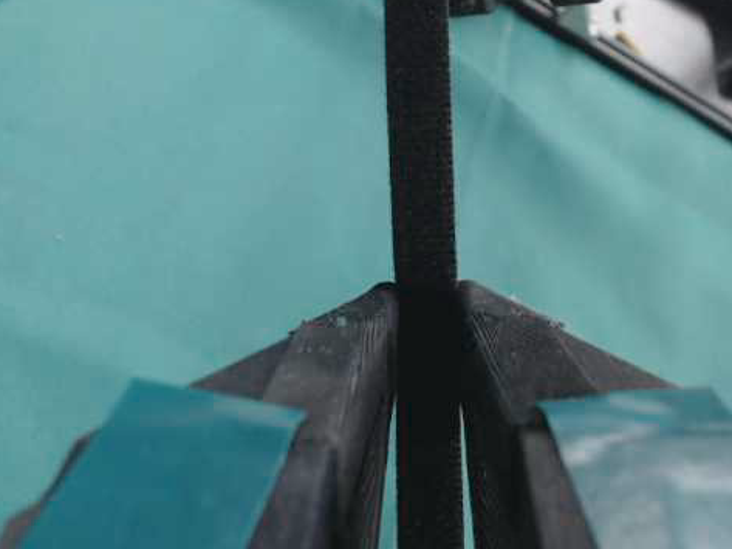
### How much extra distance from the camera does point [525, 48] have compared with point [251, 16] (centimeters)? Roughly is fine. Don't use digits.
Ten centimetres.

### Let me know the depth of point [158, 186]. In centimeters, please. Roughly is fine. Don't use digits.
Forty-one centimetres.

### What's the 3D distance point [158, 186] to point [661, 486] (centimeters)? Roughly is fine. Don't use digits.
Thirty-five centimetres.

